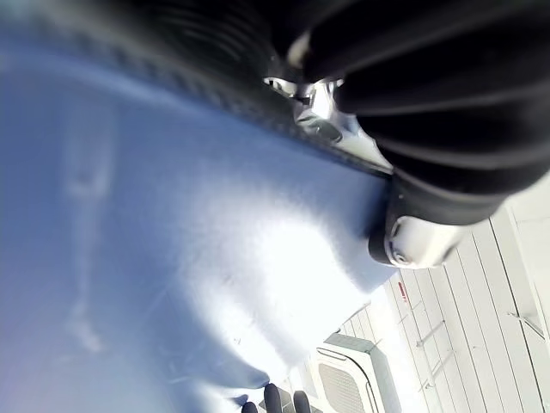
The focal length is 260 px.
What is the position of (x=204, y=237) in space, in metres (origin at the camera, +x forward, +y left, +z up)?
(0.069, 0.021, -0.007)

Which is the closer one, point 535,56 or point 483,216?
point 535,56

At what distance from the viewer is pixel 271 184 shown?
7.3 centimetres

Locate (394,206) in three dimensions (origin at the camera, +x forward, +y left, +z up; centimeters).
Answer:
(9.5, -4.1, 0.2)

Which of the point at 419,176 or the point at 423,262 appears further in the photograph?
the point at 423,262

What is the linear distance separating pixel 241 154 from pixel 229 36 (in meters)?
0.024

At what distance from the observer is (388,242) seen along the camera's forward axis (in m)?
0.104

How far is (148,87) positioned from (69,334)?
0.204 ft

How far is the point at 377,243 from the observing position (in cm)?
11.1

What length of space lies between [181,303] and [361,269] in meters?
0.083

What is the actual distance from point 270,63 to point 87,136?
0.042 m

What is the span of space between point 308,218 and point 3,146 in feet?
0.230

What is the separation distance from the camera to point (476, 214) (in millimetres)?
81

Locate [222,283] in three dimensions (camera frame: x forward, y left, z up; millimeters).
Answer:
(80, 19, -22)

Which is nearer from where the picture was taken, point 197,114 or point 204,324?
point 197,114

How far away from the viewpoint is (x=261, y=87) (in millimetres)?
64

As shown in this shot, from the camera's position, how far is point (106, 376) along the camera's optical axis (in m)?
0.077

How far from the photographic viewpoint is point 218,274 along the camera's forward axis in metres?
0.078

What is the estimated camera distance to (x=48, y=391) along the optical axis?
69mm

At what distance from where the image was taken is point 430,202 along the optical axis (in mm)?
82

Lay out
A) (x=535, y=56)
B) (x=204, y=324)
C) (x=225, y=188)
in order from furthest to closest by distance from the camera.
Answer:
(x=204, y=324) > (x=225, y=188) > (x=535, y=56)

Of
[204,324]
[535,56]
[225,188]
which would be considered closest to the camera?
[535,56]

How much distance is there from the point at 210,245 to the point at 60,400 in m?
0.062
